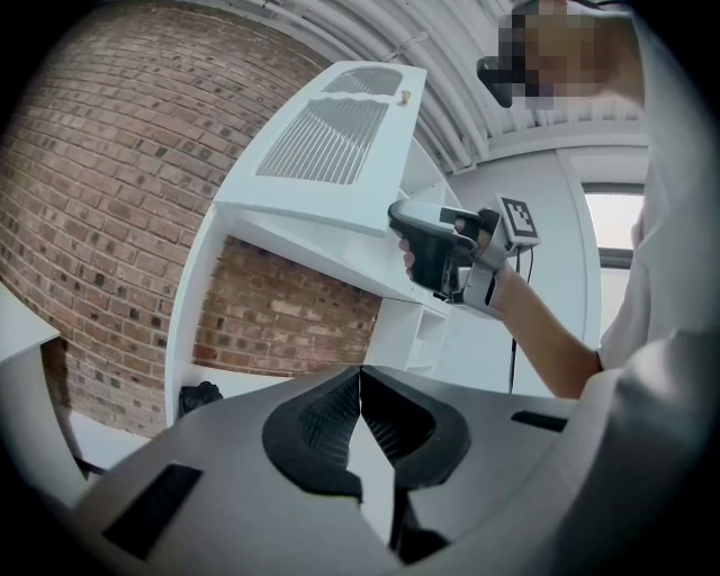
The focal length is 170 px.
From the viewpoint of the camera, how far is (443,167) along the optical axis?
1.368m

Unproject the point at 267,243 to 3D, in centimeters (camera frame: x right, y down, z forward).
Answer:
(-25.2, -11.6, 42.8)

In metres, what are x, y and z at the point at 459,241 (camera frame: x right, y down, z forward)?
(0.116, -0.051, 0.177)

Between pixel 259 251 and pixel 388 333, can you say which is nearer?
pixel 259 251

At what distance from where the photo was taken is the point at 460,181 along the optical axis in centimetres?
133.6

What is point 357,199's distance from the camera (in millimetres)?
194

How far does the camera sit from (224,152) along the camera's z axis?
1.373ft

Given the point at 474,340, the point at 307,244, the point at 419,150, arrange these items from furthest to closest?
the point at 474,340, the point at 419,150, the point at 307,244

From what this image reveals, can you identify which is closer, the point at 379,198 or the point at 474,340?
the point at 379,198

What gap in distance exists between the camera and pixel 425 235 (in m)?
0.202

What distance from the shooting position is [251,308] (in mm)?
547

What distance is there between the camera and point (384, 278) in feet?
2.719

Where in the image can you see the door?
(326, 146)

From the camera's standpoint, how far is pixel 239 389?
1.427 feet

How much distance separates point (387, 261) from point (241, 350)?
749 millimetres

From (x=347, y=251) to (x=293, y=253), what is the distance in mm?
280

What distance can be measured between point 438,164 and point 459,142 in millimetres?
415

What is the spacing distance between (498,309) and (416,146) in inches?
30.22
